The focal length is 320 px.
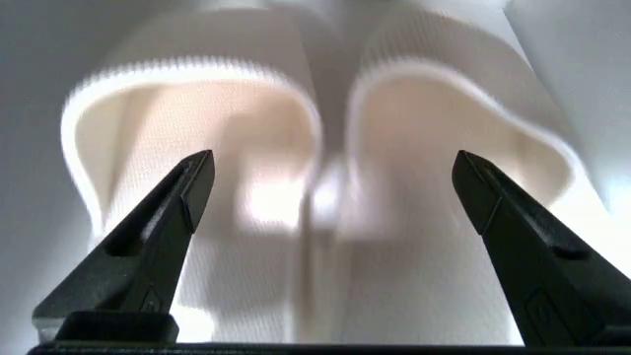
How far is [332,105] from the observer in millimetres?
204
